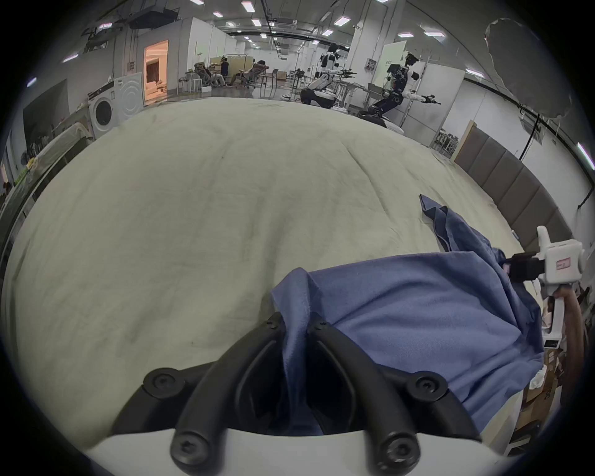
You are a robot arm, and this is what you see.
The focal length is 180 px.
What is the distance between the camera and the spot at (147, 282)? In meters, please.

That's 0.095 m.

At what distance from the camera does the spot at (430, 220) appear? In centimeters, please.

Looks like 21.8 cm.

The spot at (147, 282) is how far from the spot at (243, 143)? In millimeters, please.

244 mm

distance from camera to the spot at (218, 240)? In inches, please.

It's 5.1 in away.

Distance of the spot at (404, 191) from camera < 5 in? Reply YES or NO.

NO

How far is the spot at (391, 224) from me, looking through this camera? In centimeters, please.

I'd say 18.7 cm.

